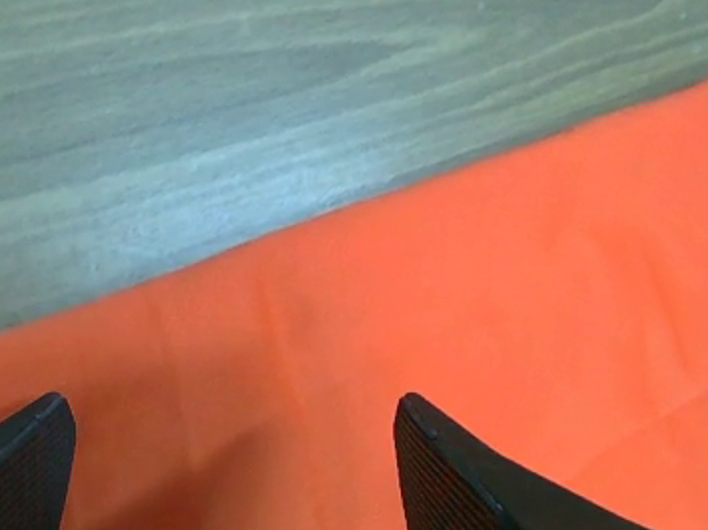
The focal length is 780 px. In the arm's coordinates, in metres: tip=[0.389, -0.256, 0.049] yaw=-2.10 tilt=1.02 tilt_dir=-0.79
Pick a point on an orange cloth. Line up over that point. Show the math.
Orange cloth: pixel (609, 295)
Where the gripper would land: (184, 408)
Offset right in the image ≈ 0.124 m
Offset up in the image ≈ 0.031 m
Image right, in the arm's axes = (cos(yaw), sin(yaw)) = (cos(-2.10), sin(-2.10)) = (-0.505, -0.863)
Image up, in the arm's axes = (-sin(yaw), cos(yaw)) = (0.863, -0.505)
Move = offset right * image right + offset up * image up = 0.124 * (-0.505, -0.863) + 0.031 * (0.863, -0.505) = (-0.036, -0.123) m
New position = tip + move = (0.389, -0.256) + (-0.036, -0.123) = (0.353, -0.379) m
Length of the move = sqrt((-0.036)^2 + (-0.123)^2) = 0.128 m
Lined up already (within 0.02 m)? 0.128 >= 0.02, so no
